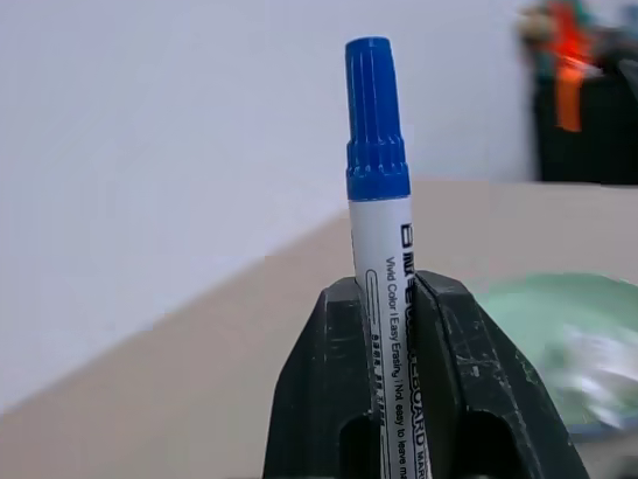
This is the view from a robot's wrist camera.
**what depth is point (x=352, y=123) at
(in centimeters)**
9.3 centimeters

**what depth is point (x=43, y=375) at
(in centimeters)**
55.1 centimeters

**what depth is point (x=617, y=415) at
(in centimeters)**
29.2 centimeters

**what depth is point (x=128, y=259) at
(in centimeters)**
61.0 centimeters

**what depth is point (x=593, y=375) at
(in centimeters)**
30.1 centimeters

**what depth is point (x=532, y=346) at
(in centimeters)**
38.7 centimeters

